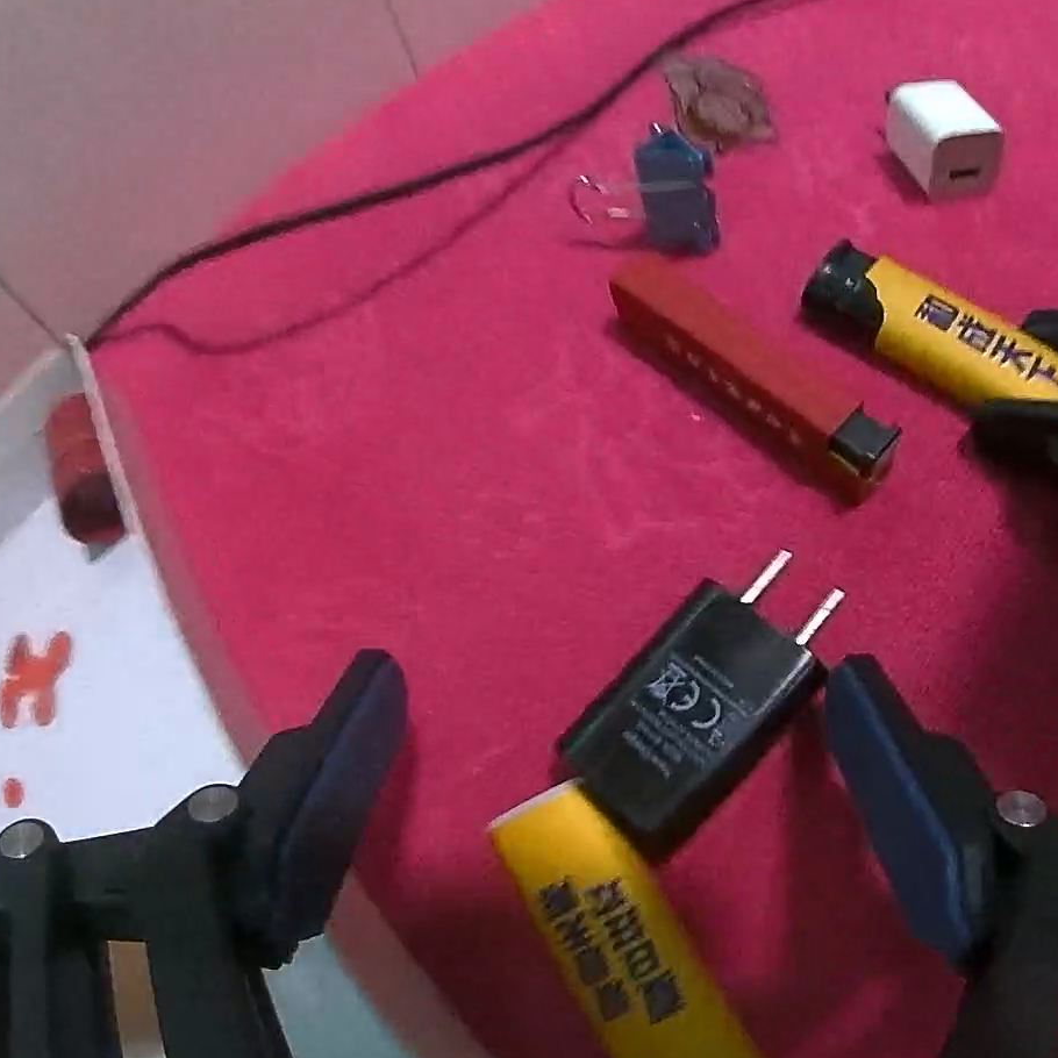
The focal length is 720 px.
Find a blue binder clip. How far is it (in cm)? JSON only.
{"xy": [670, 198], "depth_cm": 17.8}
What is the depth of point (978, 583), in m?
0.134
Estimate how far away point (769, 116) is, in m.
0.203
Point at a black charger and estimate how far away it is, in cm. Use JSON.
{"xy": [702, 702], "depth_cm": 11.3}
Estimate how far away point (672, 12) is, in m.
0.269
